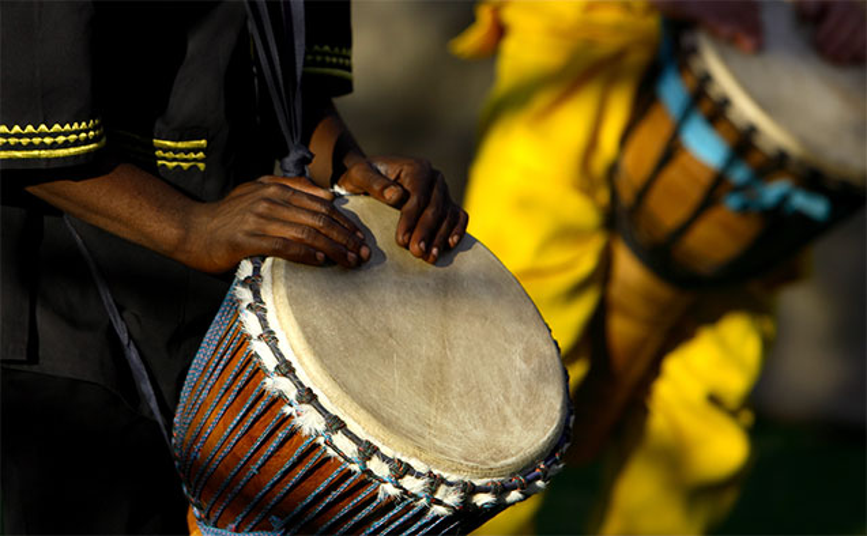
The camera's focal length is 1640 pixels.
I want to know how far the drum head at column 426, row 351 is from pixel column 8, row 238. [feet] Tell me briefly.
That's roughly 1.5 ft.
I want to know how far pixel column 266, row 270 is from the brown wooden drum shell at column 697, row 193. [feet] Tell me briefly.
That's roughly 3.1 ft.
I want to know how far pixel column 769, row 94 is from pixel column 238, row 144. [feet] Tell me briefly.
That's roughly 2.6 ft.
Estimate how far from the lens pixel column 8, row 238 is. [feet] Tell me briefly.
Roughly 5.4 ft.
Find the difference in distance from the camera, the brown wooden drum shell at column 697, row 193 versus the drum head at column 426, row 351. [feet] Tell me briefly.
Estimated 2.5 ft.
